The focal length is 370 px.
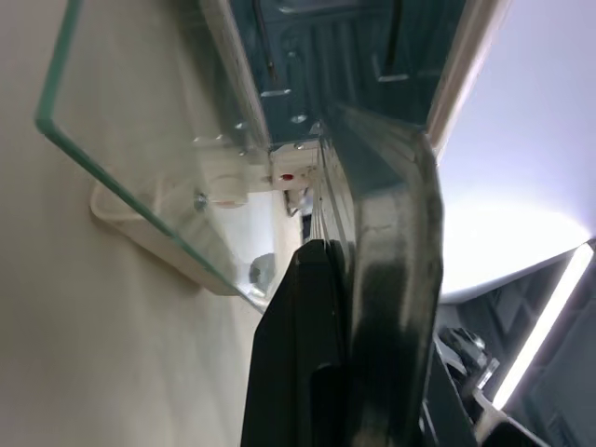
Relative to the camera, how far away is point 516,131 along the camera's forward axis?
84.1 cm

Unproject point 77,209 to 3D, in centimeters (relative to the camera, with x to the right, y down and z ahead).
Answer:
(-7.9, -0.6, 13.1)

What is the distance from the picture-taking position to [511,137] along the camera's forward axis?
850 millimetres

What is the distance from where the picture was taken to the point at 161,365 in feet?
0.58

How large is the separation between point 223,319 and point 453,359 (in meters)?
0.16

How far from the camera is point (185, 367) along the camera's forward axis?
199mm

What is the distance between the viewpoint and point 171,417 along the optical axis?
18.2cm

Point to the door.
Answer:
(141,199)

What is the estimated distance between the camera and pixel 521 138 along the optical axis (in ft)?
2.79

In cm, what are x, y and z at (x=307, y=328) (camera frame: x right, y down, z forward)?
(0.2, 1.7, 6.2)

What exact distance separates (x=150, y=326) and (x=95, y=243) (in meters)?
0.05

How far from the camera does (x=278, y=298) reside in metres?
0.07

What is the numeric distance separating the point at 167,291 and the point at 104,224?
5.6 cm

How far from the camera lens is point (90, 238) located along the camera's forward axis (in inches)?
5.39
